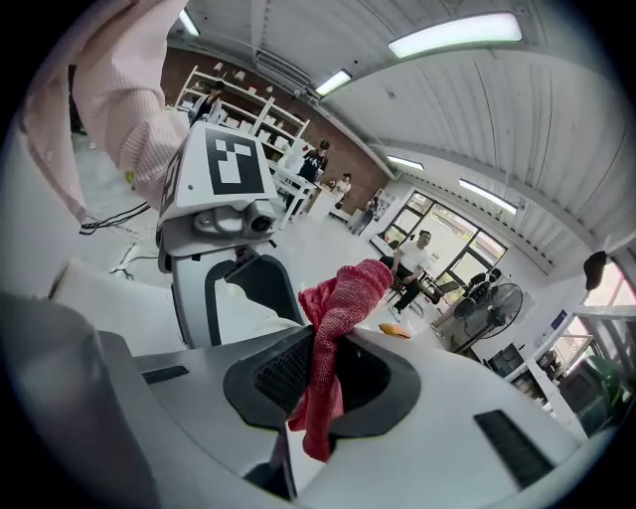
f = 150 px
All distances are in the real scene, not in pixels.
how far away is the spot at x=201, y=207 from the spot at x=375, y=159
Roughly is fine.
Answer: 551 cm
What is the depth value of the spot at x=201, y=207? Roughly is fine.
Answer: 8 cm
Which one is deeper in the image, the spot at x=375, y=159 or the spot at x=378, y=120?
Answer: the spot at x=375, y=159
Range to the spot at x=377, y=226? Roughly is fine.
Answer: 523 cm
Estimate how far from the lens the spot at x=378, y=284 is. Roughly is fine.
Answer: 10 cm
